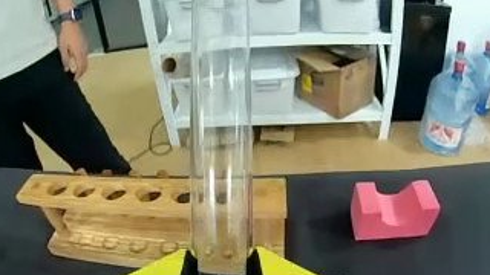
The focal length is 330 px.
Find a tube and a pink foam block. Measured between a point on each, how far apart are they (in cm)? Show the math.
Tube: pixel (219, 34), depth ≈ 11.1 cm
Pink foam block: pixel (400, 214), depth ≈ 27.1 cm
Difference in the image plane ≈ 19.9 cm
Depth difference = 27.1 − 11.1 = 16.0 cm
Straight-line distance = √(difference in the image plane² + depth difference²) = √(19.9² + 16.0²) = 25.5 cm
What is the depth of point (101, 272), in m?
0.276
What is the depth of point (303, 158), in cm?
156.5
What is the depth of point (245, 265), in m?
0.101
